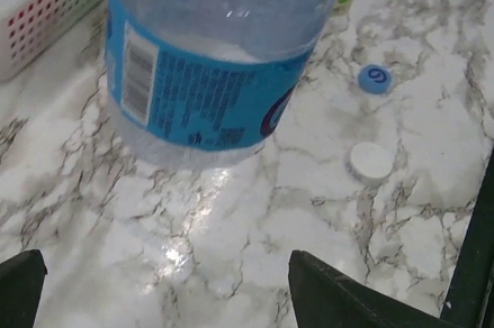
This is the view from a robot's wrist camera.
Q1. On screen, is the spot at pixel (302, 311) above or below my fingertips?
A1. below

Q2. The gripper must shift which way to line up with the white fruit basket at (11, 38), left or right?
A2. left

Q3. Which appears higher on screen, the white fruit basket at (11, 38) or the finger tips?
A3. the white fruit basket at (11, 38)

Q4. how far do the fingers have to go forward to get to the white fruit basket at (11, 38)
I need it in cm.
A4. 25

